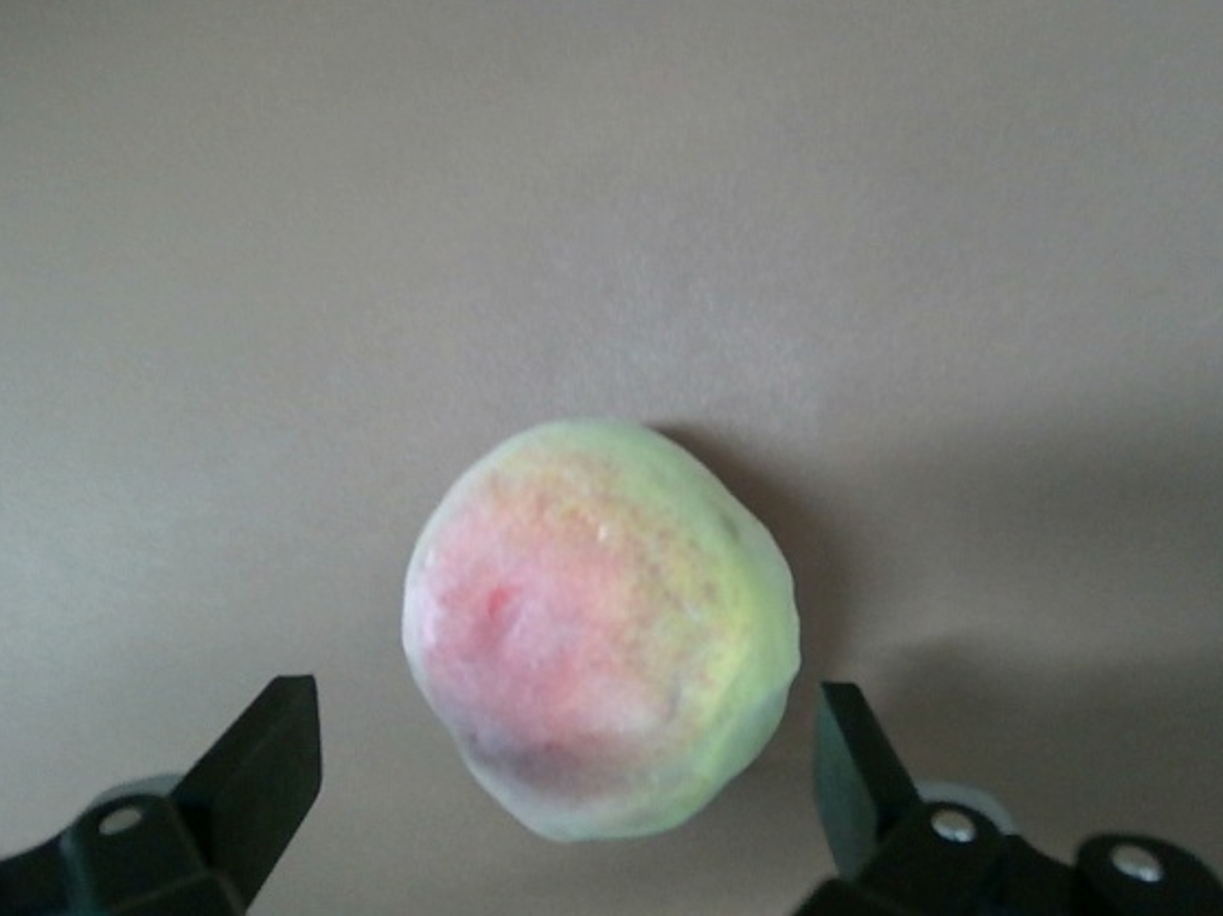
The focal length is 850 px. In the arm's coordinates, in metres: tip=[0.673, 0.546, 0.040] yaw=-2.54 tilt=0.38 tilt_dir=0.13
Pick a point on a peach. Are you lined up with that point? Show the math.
Peach: at (603, 630)
Where the gripper would land: (574, 702)
Offset right in the picture ≈ 0.012 m
Offset up in the picture ≈ 0.018 m
Picture right, in the arm's axes = (cos(yaw), sin(yaw)) = (cos(-2.54), sin(-2.54)) = (-0.824, -0.566)
Picture up, in the arm's axes = (-sin(yaw), cos(yaw)) = (0.566, -0.824)
Move = offset right * picture right + offset up * picture up = 0.012 * (-0.824, -0.566) + 0.018 * (0.566, -0.824) = (0.000, -0.022) m
Goal = tip + move = (0.673, 0.546) + (0.000, -0.022) = (0.673, 0.524) m
Length of the move = sqrt(0.000^2 + (-0.022)^2) = 0.022 m
Lined up (within 0.02 m)? 0.022 >= 0.02, so no
